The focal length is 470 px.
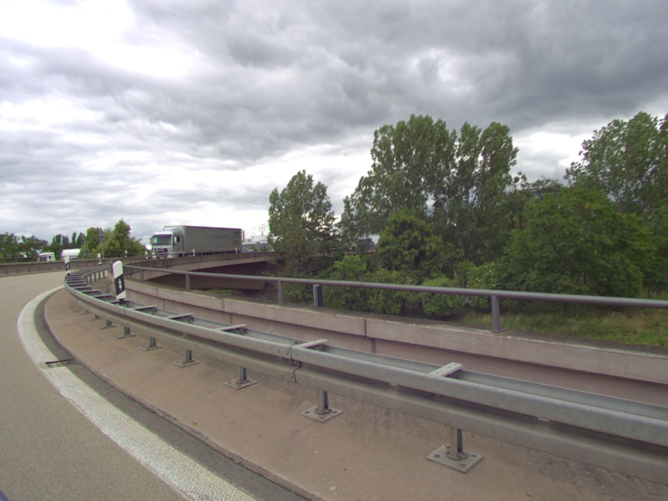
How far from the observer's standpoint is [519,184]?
5901 centimetres

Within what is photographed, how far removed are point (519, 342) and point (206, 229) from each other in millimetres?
35708

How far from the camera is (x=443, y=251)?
5226 cm

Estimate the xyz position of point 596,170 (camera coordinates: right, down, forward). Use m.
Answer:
(32.86, -9.67, 57.50)

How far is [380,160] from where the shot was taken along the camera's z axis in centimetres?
5807

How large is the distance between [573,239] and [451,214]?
19198 millimetres

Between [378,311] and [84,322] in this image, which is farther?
[378,311]

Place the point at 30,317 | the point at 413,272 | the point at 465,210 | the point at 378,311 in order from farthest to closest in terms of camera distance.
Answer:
the point at 465,210, the point at 413,272, the point at 378,311, the point at 30,317

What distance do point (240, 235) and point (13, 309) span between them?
1964 inches

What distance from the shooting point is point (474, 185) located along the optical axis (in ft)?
192

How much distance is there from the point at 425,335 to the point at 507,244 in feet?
72.4

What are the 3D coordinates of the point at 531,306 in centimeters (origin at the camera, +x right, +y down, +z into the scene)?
(2131, 584, 4994)

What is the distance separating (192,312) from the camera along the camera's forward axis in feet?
27.2

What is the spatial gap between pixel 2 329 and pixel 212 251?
4697cm

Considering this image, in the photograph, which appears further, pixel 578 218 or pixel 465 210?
pixel 465 210

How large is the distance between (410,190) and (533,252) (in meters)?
22.7

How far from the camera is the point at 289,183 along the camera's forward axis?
66.8m

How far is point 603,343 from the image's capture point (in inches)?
1488

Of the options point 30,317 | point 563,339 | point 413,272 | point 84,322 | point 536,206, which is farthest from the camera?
point 413,272

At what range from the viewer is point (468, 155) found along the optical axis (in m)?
57.8

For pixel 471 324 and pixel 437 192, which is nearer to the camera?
pixel 471 324

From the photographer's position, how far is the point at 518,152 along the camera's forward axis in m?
55.2

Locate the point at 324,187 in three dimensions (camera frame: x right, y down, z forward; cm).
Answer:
(-139, -887, 6708)
